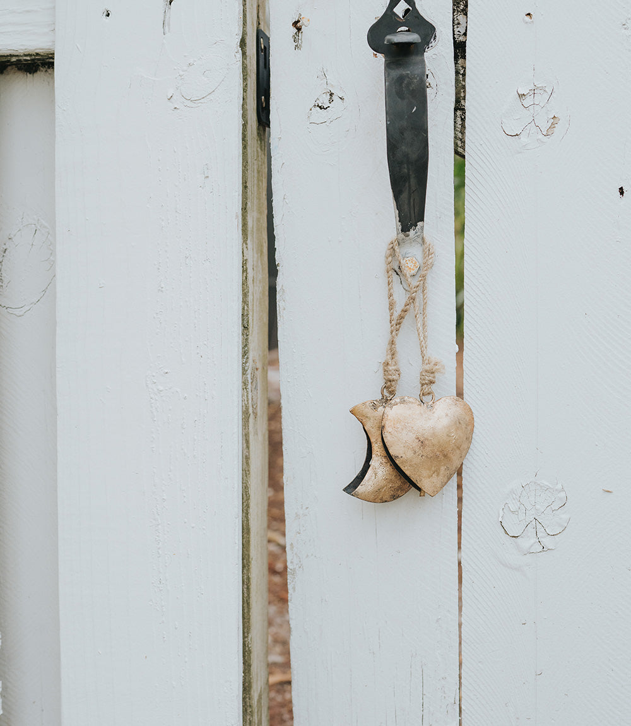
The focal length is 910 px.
- If I'm looking through this camera, how far away is the black metal hinge plate near (262,77) (millimetres)?
- 730 millimeters
- From the viewpoint of this shot, is the point at (103,545) under 400 millimeters away?
- no
- does the jute rope near (401,316) exceed 1000 millimeters in distance from the camera
- no
- Quick one: depth of the point at (186,76) (millimetres)?
- 707 millimeters
- depth from camera for the point at (418,298)
(Unit: millimetres)
- 718 millimeters
- For the log: distance between the jute rope near (401,316) and the point at (186,76) (millimetres)?
- 249 millimeters
- Give the depth of the point at (155,62) relative to the camera. (Unit: millimetres)
- 710 millimeters
